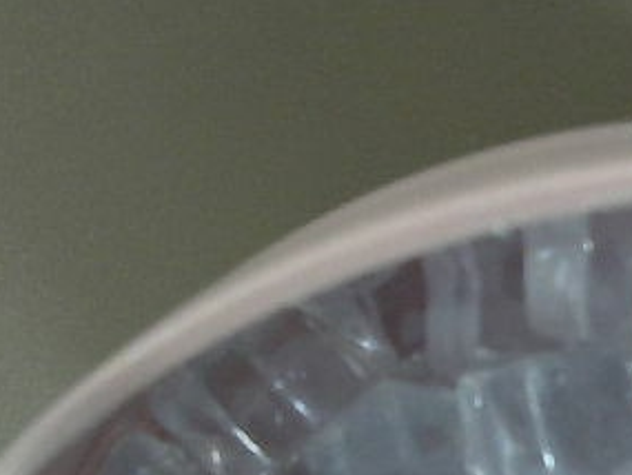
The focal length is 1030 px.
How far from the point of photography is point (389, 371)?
5.30 inches

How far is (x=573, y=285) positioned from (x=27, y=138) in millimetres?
117

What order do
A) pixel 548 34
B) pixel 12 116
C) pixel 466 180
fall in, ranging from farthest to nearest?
pixel 12 116 → pixel 548 34 → pixel 466 180

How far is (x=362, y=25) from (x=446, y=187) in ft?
0.310

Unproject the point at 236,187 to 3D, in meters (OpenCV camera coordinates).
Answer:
(-0.014, -0.009, 0.191)

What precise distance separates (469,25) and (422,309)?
0.202ft

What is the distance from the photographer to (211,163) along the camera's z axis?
7.48 inches

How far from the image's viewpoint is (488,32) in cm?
17.4

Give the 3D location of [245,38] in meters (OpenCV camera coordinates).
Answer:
(-0.012, -0.034, 0.181)

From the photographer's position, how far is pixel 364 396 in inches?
5.33

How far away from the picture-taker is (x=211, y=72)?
18.4 centimetres

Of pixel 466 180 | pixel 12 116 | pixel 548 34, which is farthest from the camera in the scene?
pixel 12 116

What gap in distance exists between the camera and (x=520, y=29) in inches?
6.80

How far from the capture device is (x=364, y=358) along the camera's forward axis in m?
0.136

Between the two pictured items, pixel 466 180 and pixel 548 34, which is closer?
pixel 466 180

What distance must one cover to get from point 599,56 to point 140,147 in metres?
0.083

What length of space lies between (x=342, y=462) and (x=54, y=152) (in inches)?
3.51

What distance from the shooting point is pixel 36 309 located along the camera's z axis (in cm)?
20.7

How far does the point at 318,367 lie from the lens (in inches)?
5.39

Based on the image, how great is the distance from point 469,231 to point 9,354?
15.0 cm

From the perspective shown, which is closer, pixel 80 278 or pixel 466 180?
pixel 466 180

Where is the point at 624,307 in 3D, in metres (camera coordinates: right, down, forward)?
(0.035, 0.008, 0.114)
